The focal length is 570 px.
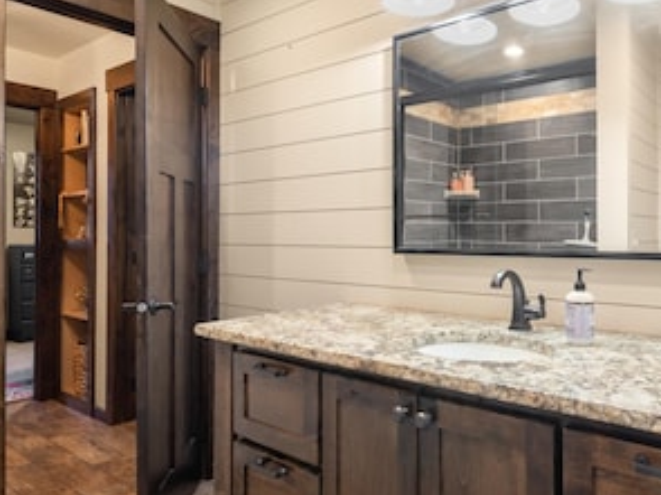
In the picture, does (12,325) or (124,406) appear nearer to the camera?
(124,406)

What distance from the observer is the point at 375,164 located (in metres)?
2.27

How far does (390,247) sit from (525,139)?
0.71 metres

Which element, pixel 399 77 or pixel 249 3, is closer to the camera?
pixel 399 77

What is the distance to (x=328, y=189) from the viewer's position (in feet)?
8.14

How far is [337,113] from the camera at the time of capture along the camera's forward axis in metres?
2.43

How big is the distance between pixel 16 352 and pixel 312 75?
5174 millimetres

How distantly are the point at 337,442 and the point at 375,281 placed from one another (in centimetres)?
91

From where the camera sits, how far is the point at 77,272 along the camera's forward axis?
4407 millimetres

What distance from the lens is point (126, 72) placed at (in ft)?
12.1

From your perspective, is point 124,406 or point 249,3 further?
point 124,406

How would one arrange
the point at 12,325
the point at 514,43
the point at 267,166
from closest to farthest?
1. the point at 514,43
2. the point at 267,166
3. the point at 12,325

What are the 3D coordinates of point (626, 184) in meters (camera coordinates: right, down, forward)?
(0.85, -0.18, 1.49)

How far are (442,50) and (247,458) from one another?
1.47 meters

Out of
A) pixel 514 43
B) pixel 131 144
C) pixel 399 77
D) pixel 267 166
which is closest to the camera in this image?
pixel 514 43

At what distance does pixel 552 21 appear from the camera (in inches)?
64.8

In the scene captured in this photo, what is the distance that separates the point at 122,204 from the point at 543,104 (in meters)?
2.82

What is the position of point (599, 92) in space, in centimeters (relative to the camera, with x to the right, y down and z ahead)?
(80, -46, 154)

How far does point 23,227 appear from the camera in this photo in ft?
23.8

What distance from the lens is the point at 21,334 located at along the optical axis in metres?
6.90

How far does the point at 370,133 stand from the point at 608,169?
3.32 ft

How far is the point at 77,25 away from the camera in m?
3.82

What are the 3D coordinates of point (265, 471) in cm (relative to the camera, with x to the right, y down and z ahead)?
(-15, 61, 168)
